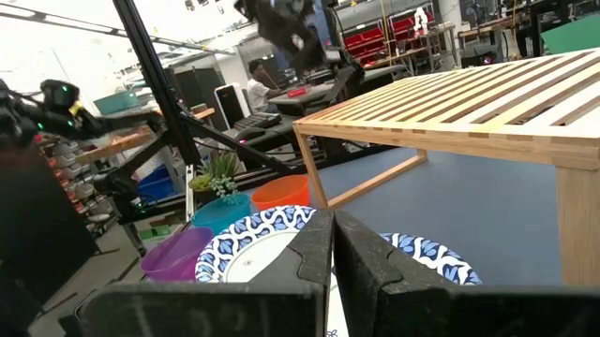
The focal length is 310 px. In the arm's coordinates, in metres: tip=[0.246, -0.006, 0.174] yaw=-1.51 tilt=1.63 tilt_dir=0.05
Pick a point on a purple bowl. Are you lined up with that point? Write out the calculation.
Purple bowl: pixel (178, 271)
Going straight down, the gripper lands: below the picture
Error right in the picture ≈ -0.274 m
Error up in the picture ≈ 0.311 m
Picture right, in the arm's axes = (cos(yaw), sin(yaw)) = (cos(-1.51), sin(-1.51)) = (0.061, -0.998)
Picture up, in the arm's axes = (-sin(yaw), cos(yaw)) = (0.998, 0.061)
Move = error right · picture right + error up · picture up = -0.274 · (0.061, -0.998) + 0.311 · (0.998, 0.061) = (0.294, 0.292) m
Goal = tip + move = (0.246, -0.006) + (0.294, 0.292) = (0.540, 0.286) m
Length of the move = √(0.294² + 0.292²) = 0.414 m
Lined up (within 0.02 m)? 0.414 ≥ 0.02, so no
